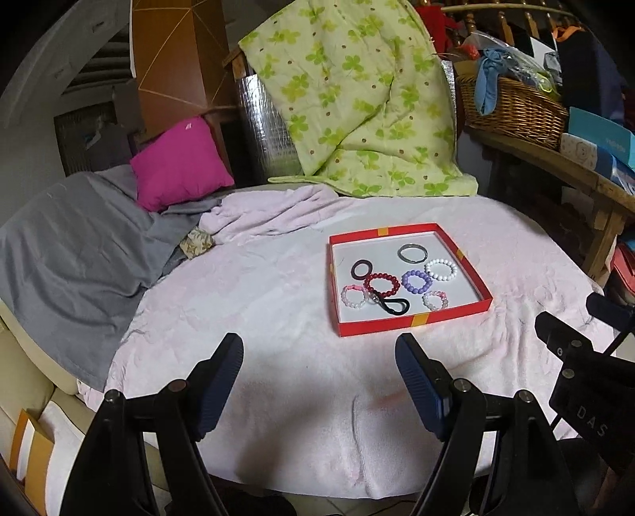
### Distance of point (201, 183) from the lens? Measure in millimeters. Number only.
776

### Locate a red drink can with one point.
Not in this picture

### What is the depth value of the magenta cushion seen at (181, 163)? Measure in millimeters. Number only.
732

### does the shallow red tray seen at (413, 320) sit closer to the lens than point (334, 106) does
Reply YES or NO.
YES

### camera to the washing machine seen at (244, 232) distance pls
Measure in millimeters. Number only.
Not visible

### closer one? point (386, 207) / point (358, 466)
point (358, 466)

